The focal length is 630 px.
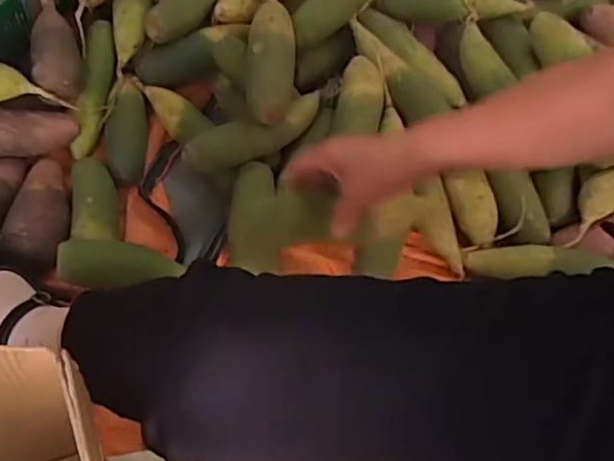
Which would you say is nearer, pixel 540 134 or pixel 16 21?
pixel 540 134

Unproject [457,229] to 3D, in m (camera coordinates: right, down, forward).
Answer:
(0.186, -0.002, 0.845)

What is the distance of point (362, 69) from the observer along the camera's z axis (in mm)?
879

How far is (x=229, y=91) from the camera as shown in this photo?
0.879 metres

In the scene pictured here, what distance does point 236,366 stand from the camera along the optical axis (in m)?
0.331

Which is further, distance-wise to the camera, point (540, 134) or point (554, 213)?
point (554, 213)

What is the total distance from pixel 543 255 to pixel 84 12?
0.677 m

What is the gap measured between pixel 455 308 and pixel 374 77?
54.3 cm

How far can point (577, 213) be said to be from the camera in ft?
2.903

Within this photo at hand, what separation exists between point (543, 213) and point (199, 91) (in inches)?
19.86

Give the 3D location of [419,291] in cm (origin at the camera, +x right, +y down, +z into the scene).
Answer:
(6.6, 3.7, 40.2)

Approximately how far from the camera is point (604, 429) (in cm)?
36.4

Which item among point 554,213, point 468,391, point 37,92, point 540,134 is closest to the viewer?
point 468,391

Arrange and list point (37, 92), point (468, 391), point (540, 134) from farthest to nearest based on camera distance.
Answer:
point (37, 92) > point (540, 134) > point (468, 391)

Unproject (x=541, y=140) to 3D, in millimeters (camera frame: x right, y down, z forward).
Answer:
(168, -67, 494)

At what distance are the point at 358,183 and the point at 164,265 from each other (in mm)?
271

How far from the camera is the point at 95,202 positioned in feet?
2.470

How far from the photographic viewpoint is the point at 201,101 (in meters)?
0.955

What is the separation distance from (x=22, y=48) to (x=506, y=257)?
72.7 cm

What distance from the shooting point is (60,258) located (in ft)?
2.130

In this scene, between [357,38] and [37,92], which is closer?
[37,92]

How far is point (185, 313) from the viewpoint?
33.8cm

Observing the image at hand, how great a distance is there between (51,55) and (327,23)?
379 millimetres
